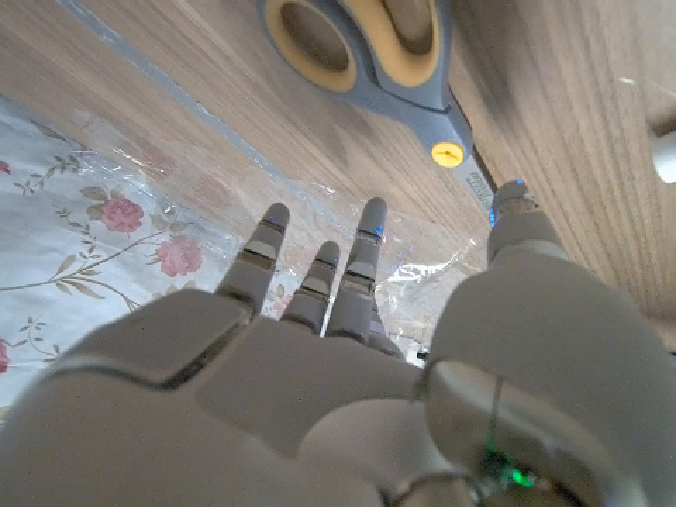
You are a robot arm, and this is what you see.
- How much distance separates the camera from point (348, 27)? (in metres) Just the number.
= 0.131
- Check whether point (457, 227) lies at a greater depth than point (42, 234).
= no
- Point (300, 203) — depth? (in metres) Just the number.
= 0.322
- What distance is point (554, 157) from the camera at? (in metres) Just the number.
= 0.149
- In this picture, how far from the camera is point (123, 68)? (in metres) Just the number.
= 0.246
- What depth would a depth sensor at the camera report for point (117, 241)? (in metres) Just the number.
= 0.475
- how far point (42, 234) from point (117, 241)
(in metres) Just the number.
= 0.071
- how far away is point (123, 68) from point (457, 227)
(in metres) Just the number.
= 0.265
